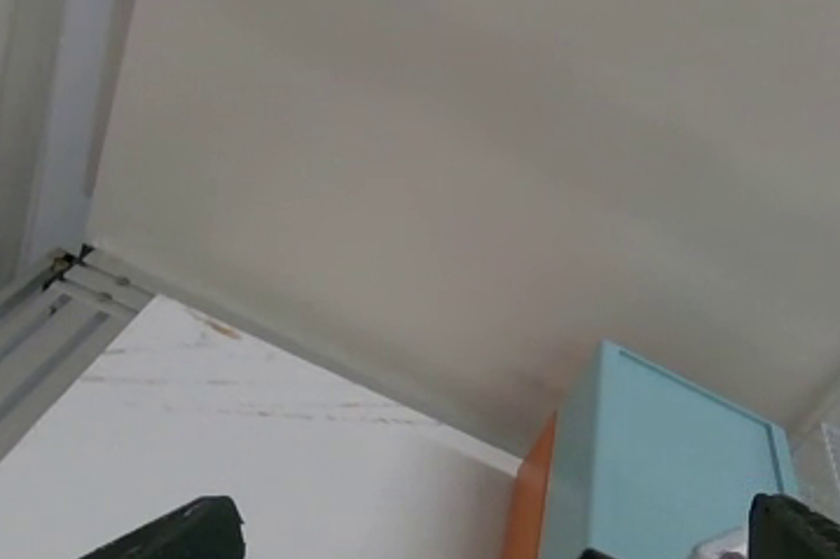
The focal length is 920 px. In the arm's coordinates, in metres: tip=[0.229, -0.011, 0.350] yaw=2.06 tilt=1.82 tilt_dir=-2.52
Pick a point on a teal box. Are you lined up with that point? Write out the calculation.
Teal box: at (661, 471)
Going straight down, the gripper lands: below the image
Error right in the image ≈ 0.198 m
Error up in the image ≈ 0.343 m
Image right, in the arm's axes = (cos(yaw), sin(yaw)) = (cos(2.06), sin(2.06)) = (-0.470, 0.883)
Image up, in the arm's axes = (-sin(yaw), cos(yaw)) = (-0.883, -0.470)
Move = error right × image right + error up × image up = 0.198 × (-0.470, 0.883) + 0.343 × (-0.883, -0.470) = (-0.396, 0.014) m
New position = tip + move = (0.229, -0.011) + (-0.396, 0.014) = (-0.167, 0.003) m
Length of the move = √((-0.396)² + 0.014²) = 0.396 m
Lined up (within 0.02 m)? 0.396 ≥ 0.02, so no
